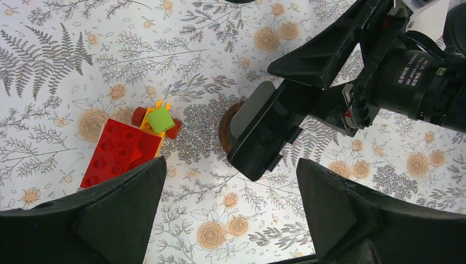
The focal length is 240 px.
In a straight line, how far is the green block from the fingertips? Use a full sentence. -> The Euclidean distance from the gripper fingertips to the green block is 0.160 m.
